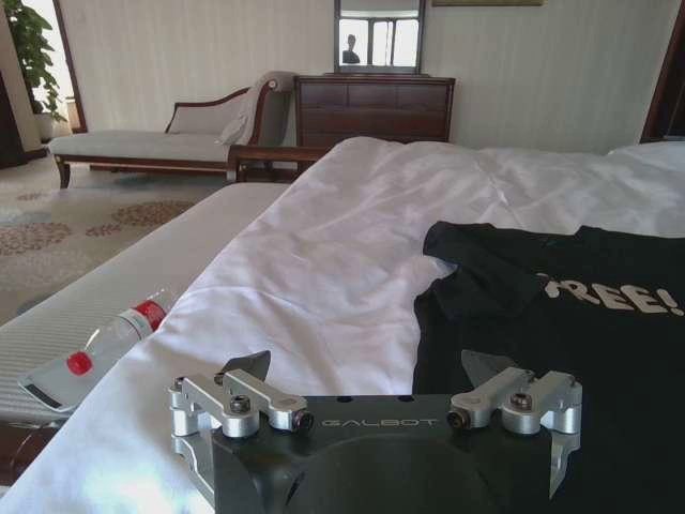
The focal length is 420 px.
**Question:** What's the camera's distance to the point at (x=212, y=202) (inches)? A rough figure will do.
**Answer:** 60 inches

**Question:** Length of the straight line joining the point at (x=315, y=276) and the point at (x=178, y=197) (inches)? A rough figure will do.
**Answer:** 117 inches

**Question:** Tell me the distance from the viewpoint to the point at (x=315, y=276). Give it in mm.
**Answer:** 513 millimeters

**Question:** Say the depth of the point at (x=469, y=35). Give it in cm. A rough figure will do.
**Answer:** 324 centimeters

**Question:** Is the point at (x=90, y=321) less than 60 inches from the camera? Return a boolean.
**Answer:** true

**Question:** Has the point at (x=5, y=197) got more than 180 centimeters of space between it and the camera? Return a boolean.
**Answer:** true

